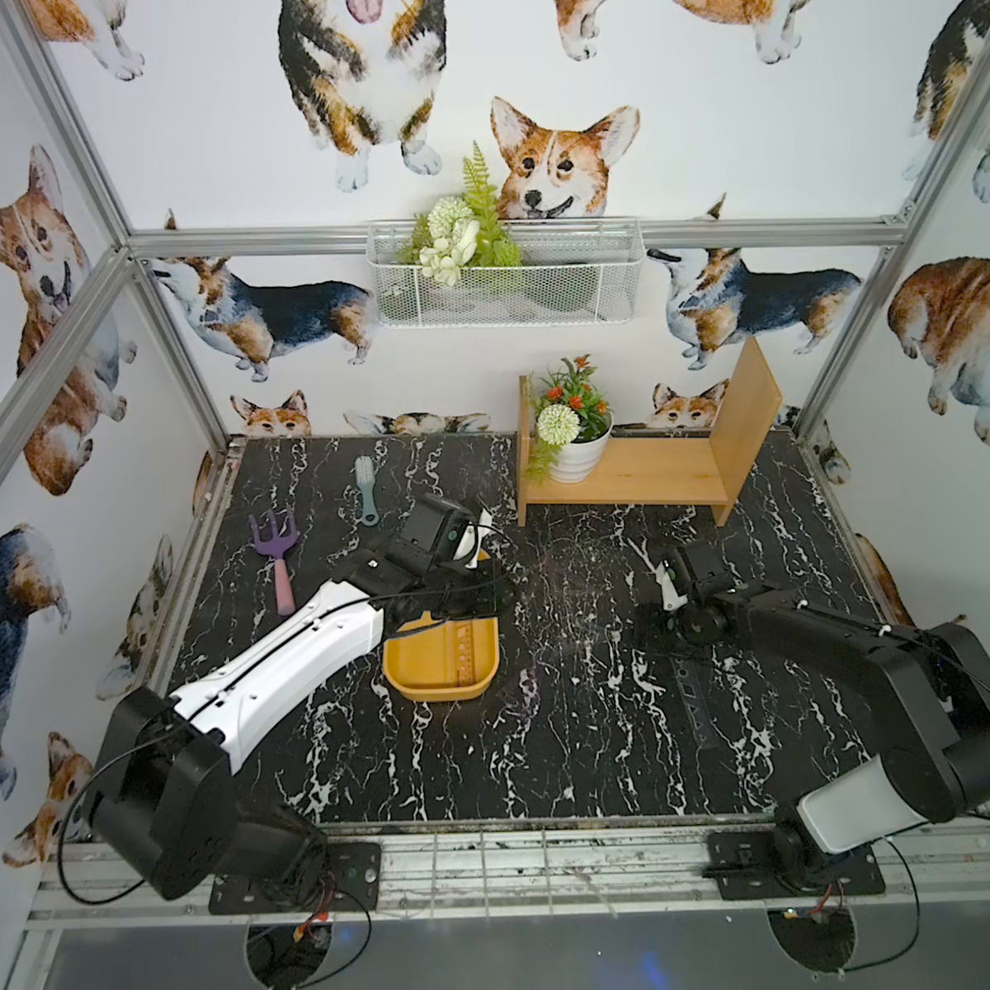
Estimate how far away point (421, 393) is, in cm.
120.5
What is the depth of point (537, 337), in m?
1.115
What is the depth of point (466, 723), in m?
0.875
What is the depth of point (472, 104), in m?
0.828
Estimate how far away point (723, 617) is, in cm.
69.0
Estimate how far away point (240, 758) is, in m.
0.456
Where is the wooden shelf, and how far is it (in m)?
(634, 470), 1.079 m
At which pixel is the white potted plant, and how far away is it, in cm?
(578, 459), 98.8 cm
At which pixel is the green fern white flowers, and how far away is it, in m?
(457, 234), 0.802 m
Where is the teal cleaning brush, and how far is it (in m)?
(365, 468), 1.179 m
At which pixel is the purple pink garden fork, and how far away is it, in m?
(277, 541), 1.081 m
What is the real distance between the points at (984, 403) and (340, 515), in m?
1.000
